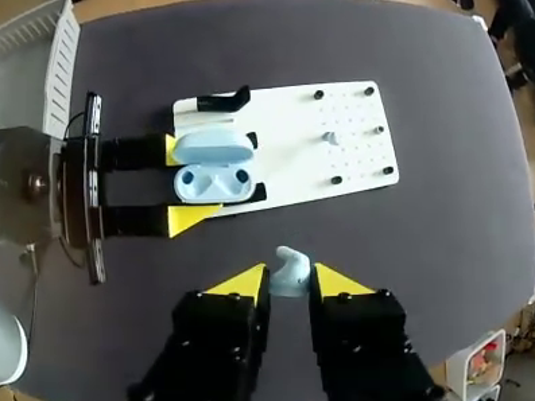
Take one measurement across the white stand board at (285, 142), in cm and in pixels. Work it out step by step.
Real size ≈ 15.7 cm
Endpoints: (276, 89), (296, 203)
Size in the image = √((296 - 276)² + (203 - 89)²) = 116 px
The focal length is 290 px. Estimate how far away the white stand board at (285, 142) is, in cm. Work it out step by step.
Depth = focal length × real size / size in the image = 290 × 15.7 / 116 = 39.2 cm
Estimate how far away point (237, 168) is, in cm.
17.0
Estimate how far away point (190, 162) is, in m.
0.163
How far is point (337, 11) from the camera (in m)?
0.438
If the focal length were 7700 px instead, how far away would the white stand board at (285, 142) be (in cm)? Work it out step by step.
Depth = focal length × real size / size in the image = 7700 × 15.7 / 116 = 1042.2 cm
